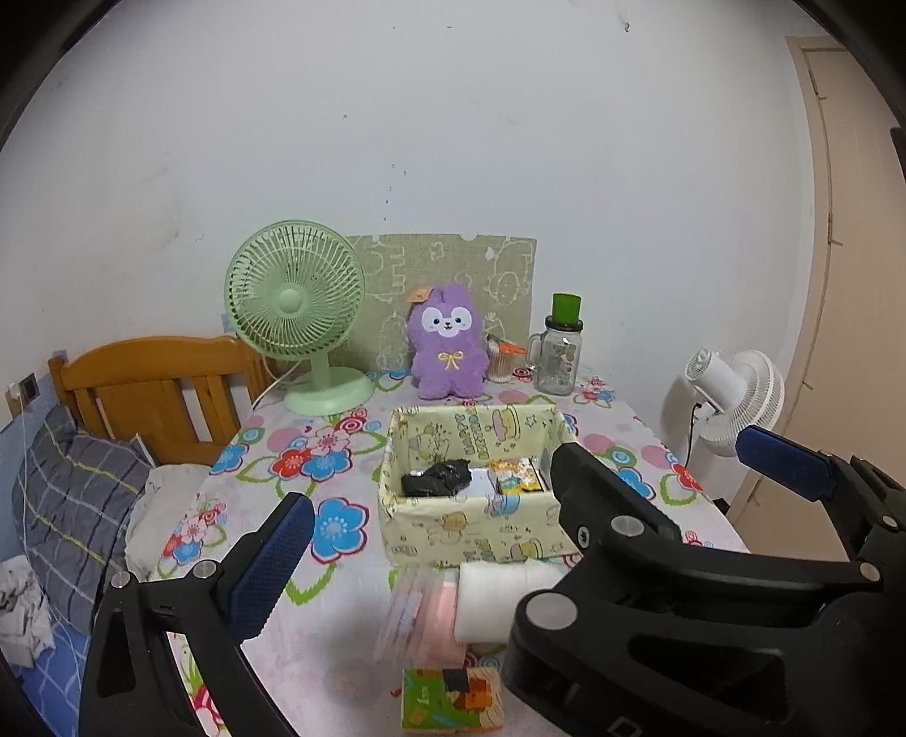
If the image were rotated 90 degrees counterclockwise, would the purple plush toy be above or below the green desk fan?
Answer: Above.
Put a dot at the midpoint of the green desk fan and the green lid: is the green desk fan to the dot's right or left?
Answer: Left.
